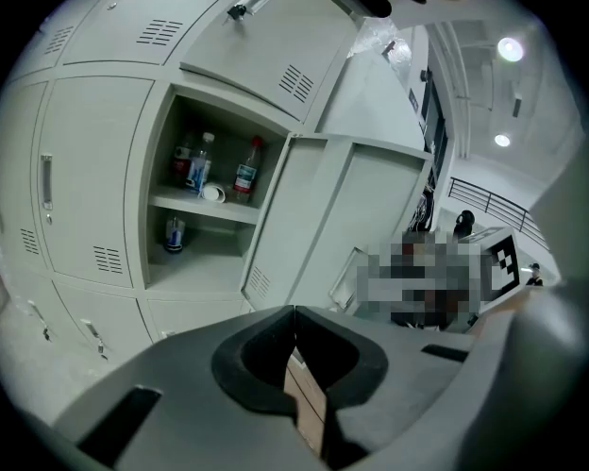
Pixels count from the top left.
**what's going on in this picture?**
a gripper is in front of a bank of pale metal cabinets, one of them open with some bottles on its shelves.

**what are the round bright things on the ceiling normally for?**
lighting up the room

**Depth estimate for the spot at pixel x=261, y=337, please. I need it in inches.**
around 2.4 inches

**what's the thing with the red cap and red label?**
it's a plastic bottle.

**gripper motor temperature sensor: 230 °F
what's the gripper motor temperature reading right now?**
the gripper motor temperature reads 230 °F.

